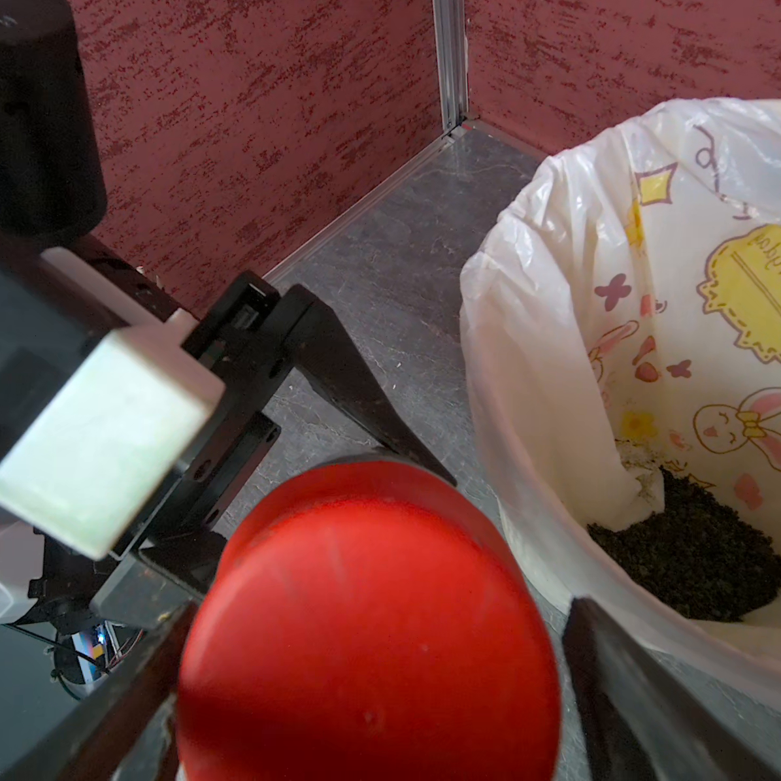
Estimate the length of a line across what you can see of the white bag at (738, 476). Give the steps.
True size ≈ 25.5 cm
Edges: (738, 101), (738, 687)
Apparent size = 687 - 101 = 586 px
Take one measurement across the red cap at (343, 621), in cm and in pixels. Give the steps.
True size ≈ 5.7 cm
Edges: (195, 621), (542, 621)
Apparent size = 542 - 195 = 347 px
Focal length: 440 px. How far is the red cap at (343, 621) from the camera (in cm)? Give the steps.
Depth = focal length × true size / apparent size = 440 × 5.7 / 347 = 7.2 cm
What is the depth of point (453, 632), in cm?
7.2
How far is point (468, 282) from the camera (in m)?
0.22
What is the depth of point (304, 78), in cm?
58.8
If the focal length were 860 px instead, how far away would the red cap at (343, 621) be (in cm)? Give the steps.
Depth = focal length × true size / apparent size = 860 × 5.7 / 347 = 14.1 cm
